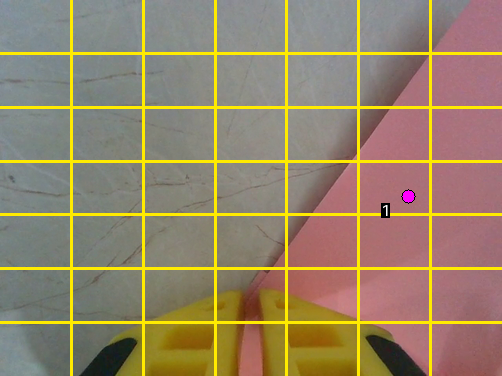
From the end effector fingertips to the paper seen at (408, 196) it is 2.5 inches.
